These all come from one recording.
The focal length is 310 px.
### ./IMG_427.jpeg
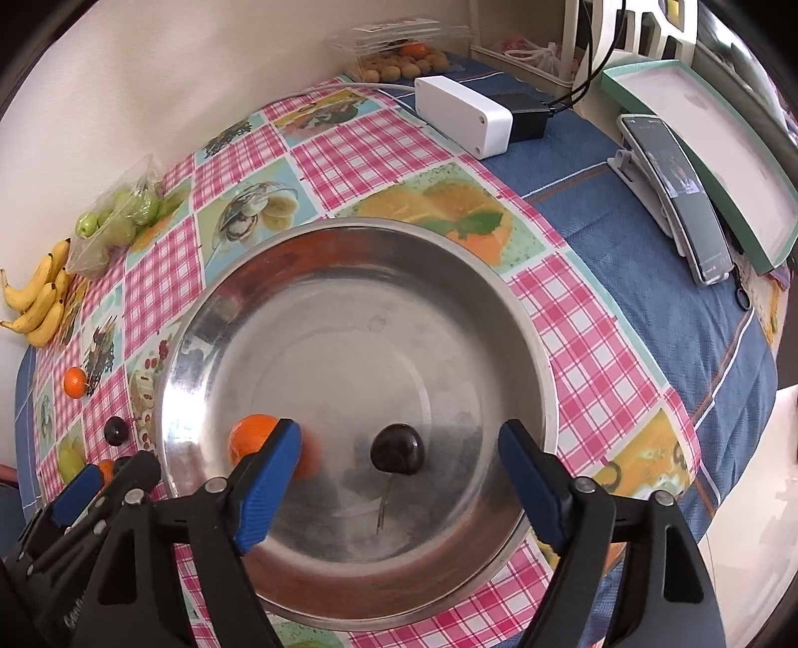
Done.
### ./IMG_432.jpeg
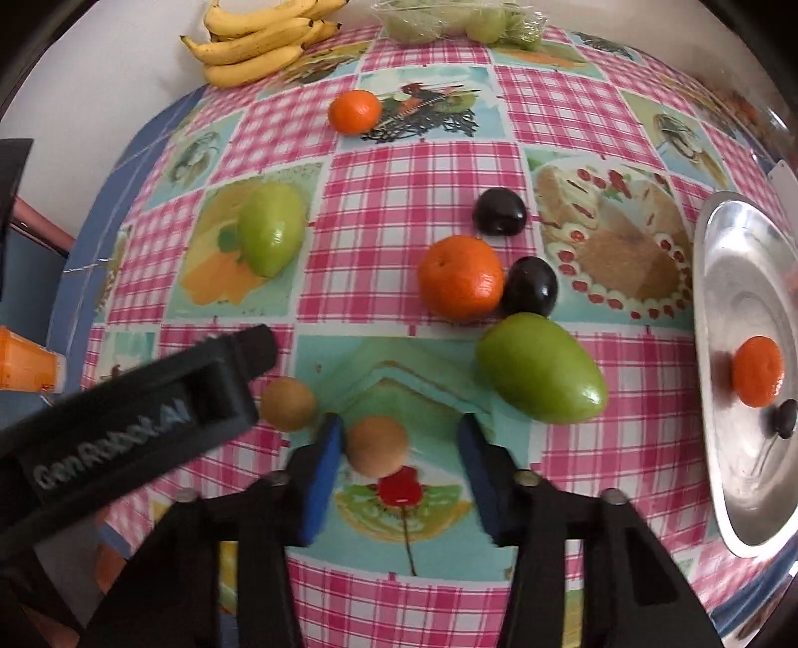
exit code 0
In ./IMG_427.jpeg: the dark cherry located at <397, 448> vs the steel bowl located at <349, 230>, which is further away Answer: the steel bowl
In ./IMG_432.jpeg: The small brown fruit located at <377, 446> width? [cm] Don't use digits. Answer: three centimetres
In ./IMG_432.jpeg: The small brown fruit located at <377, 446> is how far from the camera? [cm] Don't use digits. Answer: eleven centimetres
